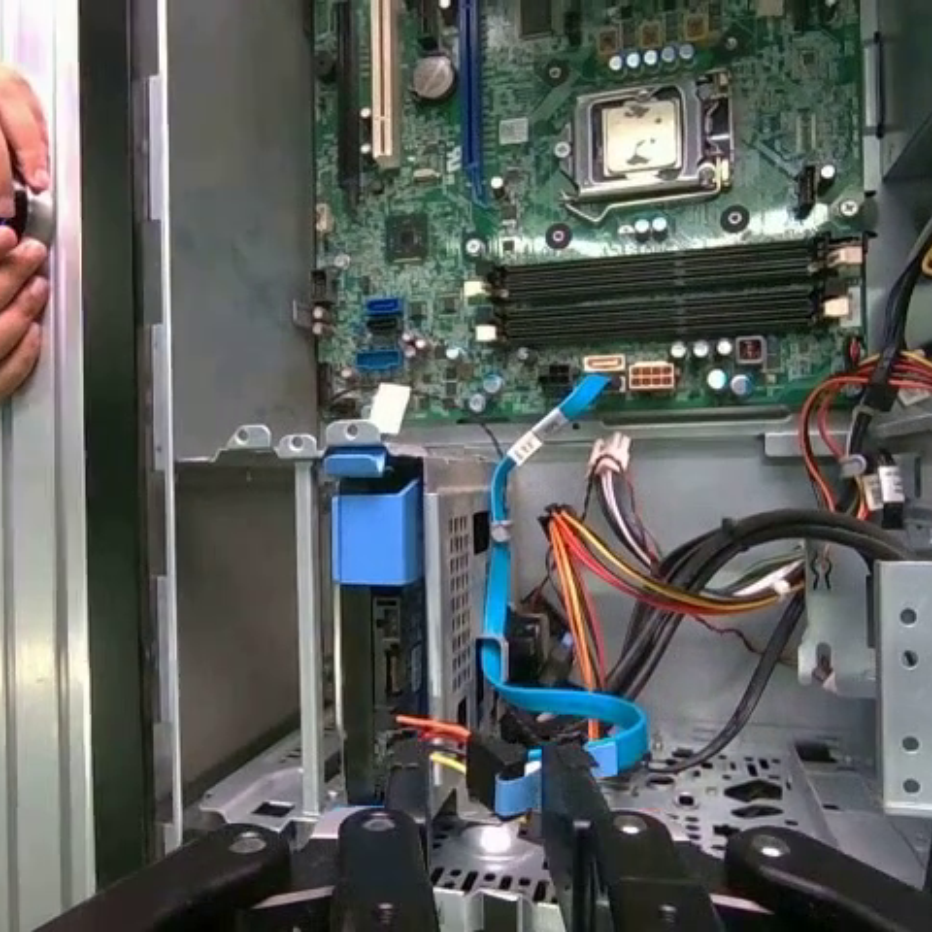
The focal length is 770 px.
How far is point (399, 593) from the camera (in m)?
0.227
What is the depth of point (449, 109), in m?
0.363
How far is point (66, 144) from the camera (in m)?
0.446
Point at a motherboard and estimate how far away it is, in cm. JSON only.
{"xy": [569, 189], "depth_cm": 34.9}
